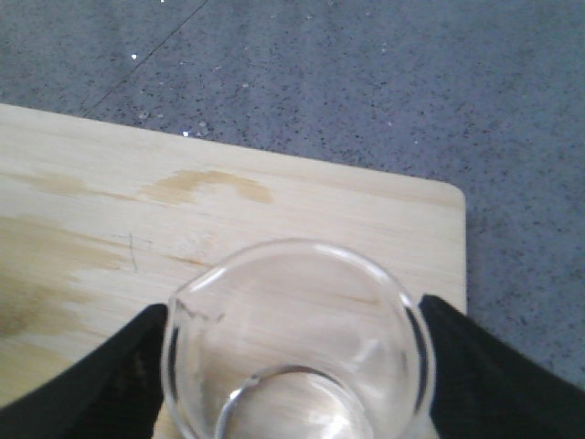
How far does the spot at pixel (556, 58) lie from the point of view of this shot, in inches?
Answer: Roughly 12.8 in from the viewpoint.
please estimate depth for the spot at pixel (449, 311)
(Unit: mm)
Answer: The spot at pixel (449, 311) sits about 102 mm away.
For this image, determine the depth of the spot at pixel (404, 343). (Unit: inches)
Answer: Around 5.7 in.
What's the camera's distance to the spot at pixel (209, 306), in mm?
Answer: 152 mm, roughly.
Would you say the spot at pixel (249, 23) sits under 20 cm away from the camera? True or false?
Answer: False.
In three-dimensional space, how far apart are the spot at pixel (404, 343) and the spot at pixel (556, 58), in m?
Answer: approx 0.281 m
